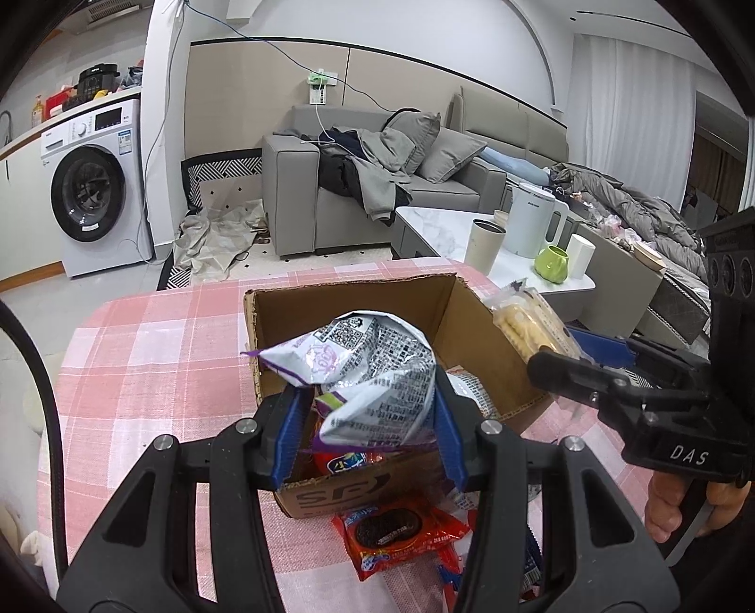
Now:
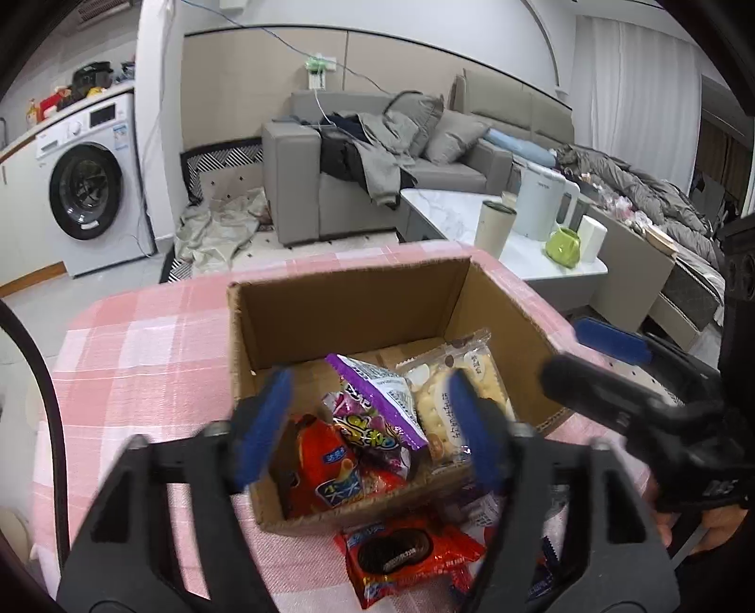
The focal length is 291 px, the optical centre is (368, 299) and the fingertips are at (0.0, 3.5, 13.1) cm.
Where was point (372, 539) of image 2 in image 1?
[368, 518]
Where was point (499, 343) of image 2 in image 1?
[478, 347]
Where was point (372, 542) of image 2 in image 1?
[368, 521]
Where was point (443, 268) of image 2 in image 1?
[432, 282]
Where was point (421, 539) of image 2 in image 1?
[411, 518]
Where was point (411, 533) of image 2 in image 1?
[402, 512]
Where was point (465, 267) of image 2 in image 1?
[451, 282]
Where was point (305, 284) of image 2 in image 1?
[311, 293]
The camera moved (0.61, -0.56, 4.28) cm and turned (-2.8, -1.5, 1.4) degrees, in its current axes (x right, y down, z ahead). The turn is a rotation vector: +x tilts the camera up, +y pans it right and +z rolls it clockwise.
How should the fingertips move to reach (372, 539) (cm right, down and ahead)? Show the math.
Same point in image 1: (368, 518)
Lens distortion: too large to triangulate
Depth by eye: about 16.6 cm
Right of the camera: about 0.3 cm
Down from the camera: about 18.4 cm
Offset = (right, down, depth) - fingertips = (0.3, 18.4, 16.6) - (0.0, 3.5, 13.1) = (0.3, 14.9, 3.5) cm
Would closing now pinch that exact spot? no
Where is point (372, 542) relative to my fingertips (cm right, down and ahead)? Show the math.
Same point in image 1: (368, 521)
Lens distortion: too large to triangulate
Depth by eye: about 16.3 cm
Right of the camera: about 0.3 cm
Down from the camera: about 18.6 cm
Offset = (right, down, depth) - fingertips = (0.3, 18.6, 16.3) - (0.0, 3.5, 13.1) = (0.3, 15.1, 3.2) cm
Would closing now pinch that exact spot? no
